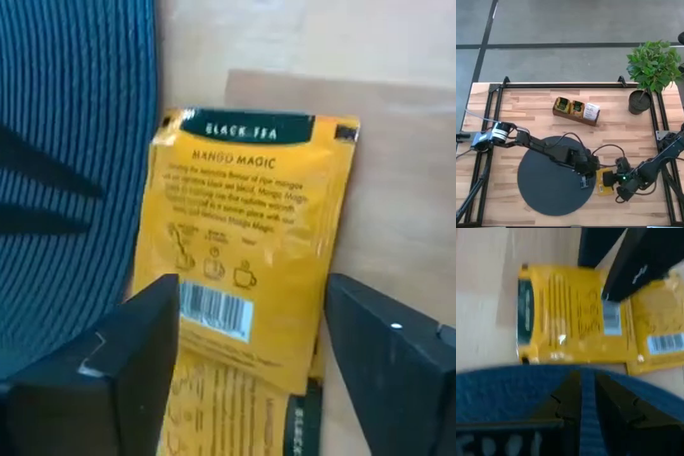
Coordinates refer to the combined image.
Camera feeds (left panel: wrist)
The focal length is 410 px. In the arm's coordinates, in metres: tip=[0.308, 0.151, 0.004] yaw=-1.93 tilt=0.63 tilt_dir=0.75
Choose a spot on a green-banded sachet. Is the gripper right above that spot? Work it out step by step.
Green-banded sachet: at (243, 215)
Going straight down, the gripper lands at: (270, 291)
Gap right in the image ≈ -0.009 m
Gap up in the image ≈ 0.020 m
Image right, in the arm's axes = (cos(yaw), sin(yaw)) = (cos(-1.93), sin(-1.93)) = (-0.352, -0.936)
Image up, in the arm's axes = (-sin(yaw), cos(yaw)) = (0.936, -0.352)
Move = gap right · image right + gap up · image up = -0.009 · (-0.352, -0.936) + 0.020 · (0.936, -0.352) = (0.022, 0.001) m
Goal = tip + move = (0.308, 0.151) + (0.022, 0.001) = (0.330, 0.152) m
Distance to move = √(0.022² + 0.001²) = 0.022 m
Lined up (within 0.02 m)? 0.022 ≥ 0.02, so no
